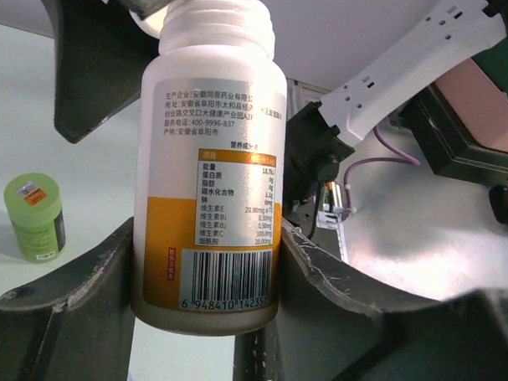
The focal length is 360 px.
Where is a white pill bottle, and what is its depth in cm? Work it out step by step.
Pixel: (214, 83)
Edges: (138, 158), (282, 165)
Size in the image = √((282 - 138)² + (165 - 158)²) = 144 px
Actual size ≈ 4.5 cm
Depth = focal length × actual size / size in the image = 360 × 4.5 / 144 = 11.2 cm
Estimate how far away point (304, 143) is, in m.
0.468
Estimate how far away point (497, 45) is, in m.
0.628
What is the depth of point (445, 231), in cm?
61.5
